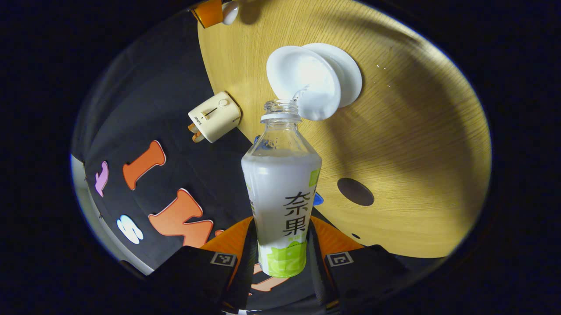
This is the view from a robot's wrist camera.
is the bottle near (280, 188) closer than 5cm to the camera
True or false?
False
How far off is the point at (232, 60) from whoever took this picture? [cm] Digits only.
14.7
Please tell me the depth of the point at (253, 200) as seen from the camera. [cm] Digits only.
9.2
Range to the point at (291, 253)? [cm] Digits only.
9.8
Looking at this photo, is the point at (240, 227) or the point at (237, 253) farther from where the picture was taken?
point at (240, 227)
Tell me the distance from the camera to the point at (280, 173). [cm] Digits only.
7.9
